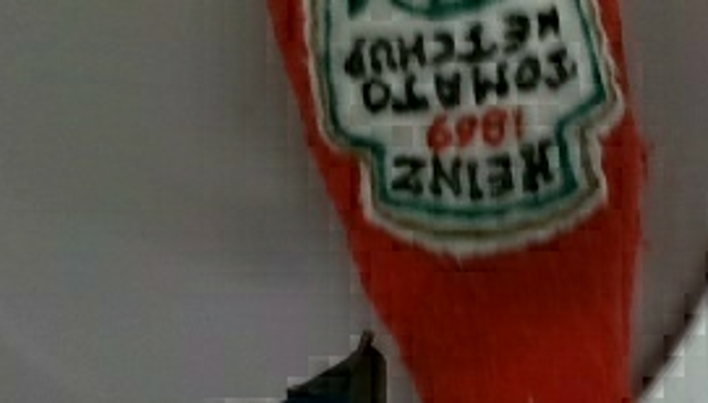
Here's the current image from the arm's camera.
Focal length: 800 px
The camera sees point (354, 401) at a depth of 0.127 meters.
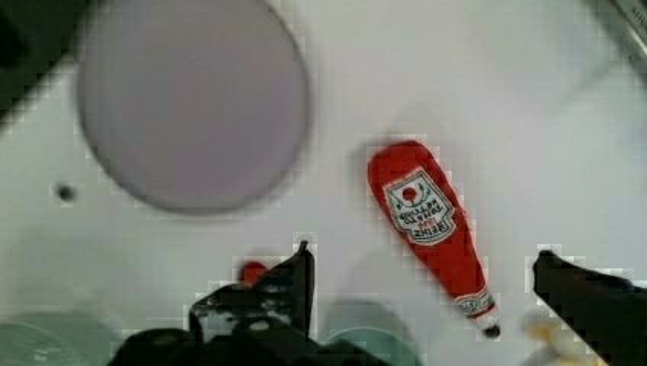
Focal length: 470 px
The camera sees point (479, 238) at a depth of 0.480 meters.
